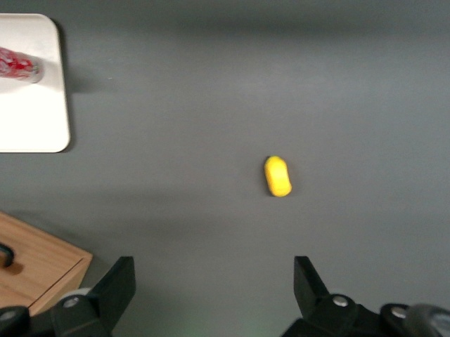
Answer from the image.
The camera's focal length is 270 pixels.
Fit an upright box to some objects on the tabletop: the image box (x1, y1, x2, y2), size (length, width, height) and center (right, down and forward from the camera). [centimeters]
1. yellow foam object: [264, 156, 292, 197]; [7.9, 4.5, 5.4]; [10.5, 1.5, 55.8] cm

